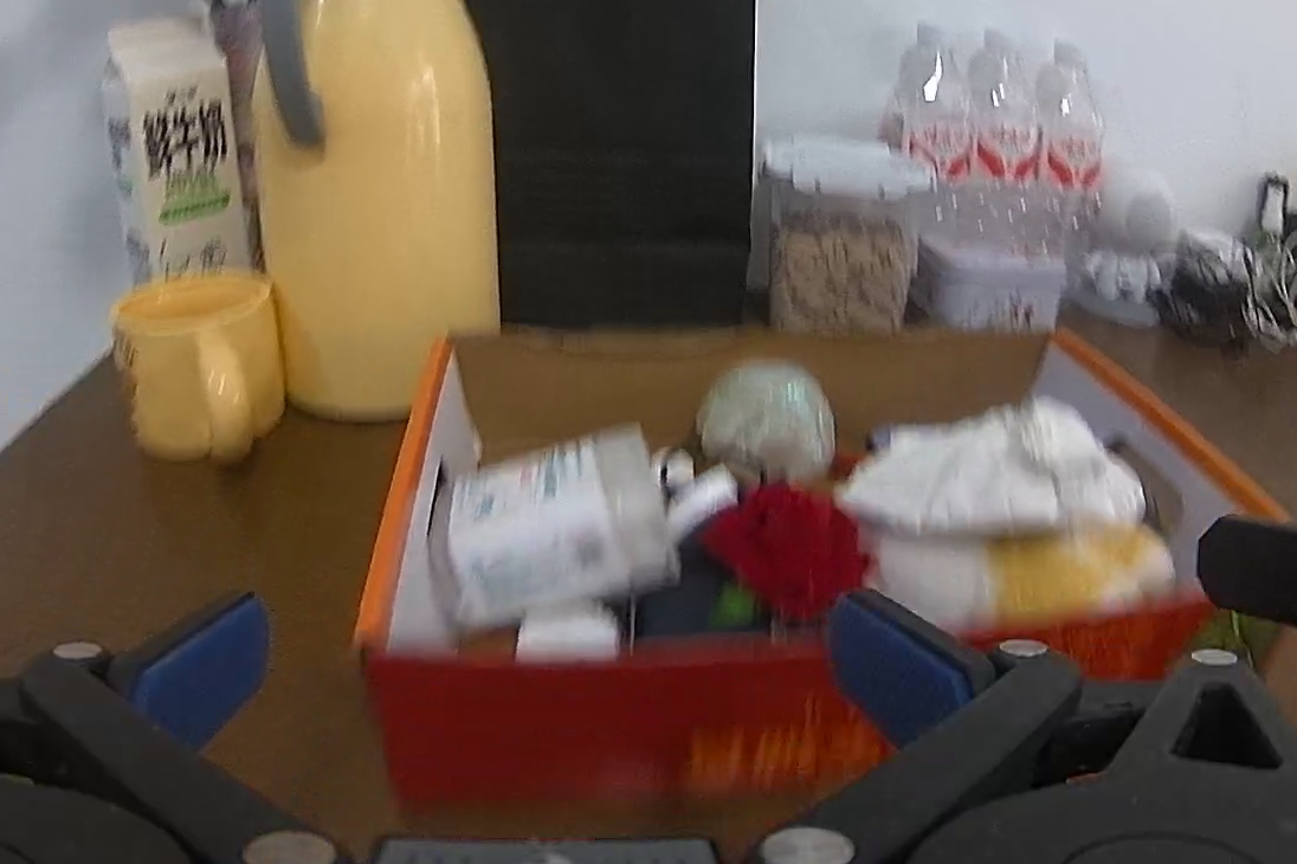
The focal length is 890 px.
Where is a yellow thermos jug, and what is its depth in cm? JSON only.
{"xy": [369, 92], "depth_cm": 42.5}
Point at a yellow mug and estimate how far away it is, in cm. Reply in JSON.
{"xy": [199, 343], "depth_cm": 41.9}
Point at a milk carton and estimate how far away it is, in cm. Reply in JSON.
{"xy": [166, 82], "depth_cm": 49.9}
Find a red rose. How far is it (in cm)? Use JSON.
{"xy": [791, 547], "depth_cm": 27.6}
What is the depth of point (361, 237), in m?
0.454
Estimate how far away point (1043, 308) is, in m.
0.577
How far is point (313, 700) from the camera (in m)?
0.292
